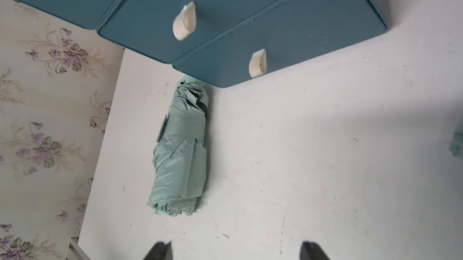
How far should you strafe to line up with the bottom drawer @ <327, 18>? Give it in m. right by 0.065 m
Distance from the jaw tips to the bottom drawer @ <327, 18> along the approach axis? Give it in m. roughly 0.122 m
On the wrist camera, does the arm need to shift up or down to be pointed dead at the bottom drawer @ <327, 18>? up
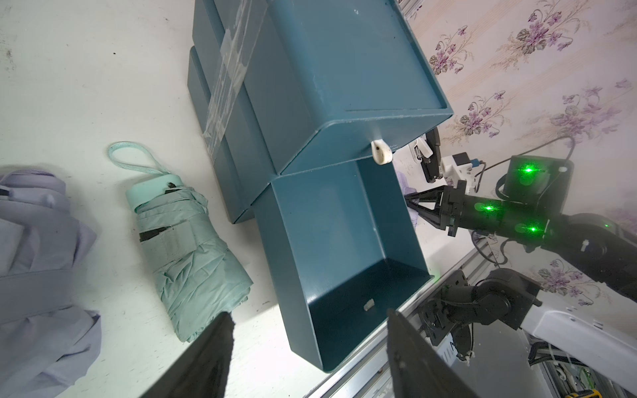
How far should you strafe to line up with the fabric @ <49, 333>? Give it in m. left by 0.196 m
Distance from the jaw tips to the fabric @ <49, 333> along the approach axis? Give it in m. roughly 0.042 m
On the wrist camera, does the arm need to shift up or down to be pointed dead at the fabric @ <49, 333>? down
